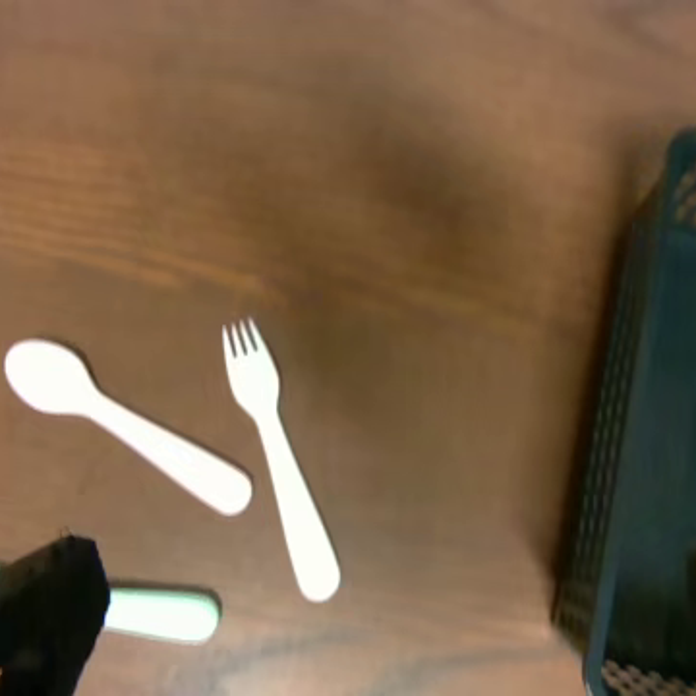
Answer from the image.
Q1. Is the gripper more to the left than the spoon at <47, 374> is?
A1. No

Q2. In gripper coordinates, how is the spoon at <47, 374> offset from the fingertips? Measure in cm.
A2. left 19.3, down 9.6 and forward 23.8

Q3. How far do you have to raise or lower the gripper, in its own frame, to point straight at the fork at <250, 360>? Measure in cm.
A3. down 9.4

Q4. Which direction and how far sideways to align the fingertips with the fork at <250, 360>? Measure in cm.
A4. left 8.0

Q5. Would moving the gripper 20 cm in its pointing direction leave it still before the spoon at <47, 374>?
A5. Yes

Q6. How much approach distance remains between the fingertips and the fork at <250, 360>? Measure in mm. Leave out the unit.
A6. 252

